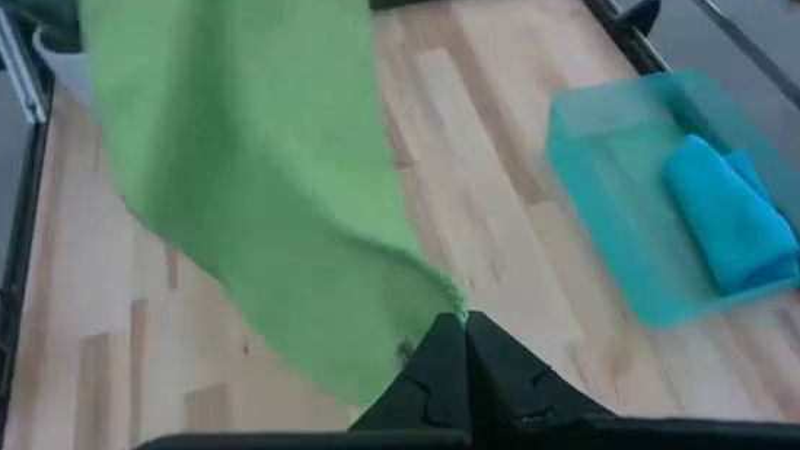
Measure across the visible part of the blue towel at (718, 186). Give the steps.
Physical size ≈ 16.1 cm
Edge pixels: (692, 135), (768, 283)
Apparent size = sqrt((768 - 692)^2 + (283 - 135)^2) = 166 px
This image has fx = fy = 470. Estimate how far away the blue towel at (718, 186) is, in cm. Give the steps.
Distance = focal length * physical size / apparent size = 470 * 16.1 / 166 = 45.6 cm
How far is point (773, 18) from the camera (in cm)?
170.0
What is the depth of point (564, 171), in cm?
50.4
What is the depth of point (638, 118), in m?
0.559
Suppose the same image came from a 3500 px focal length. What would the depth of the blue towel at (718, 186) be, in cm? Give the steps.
Distance = focal length * physical size / apparent size = 3500 * 16.1 / 166 = 339.5 cm
